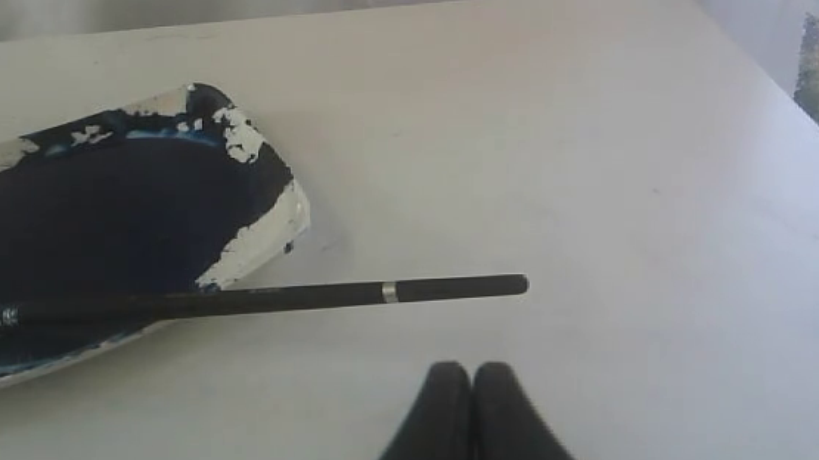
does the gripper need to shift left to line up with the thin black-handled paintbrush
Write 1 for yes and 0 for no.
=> 1
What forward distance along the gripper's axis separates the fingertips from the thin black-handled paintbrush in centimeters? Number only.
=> 19.7
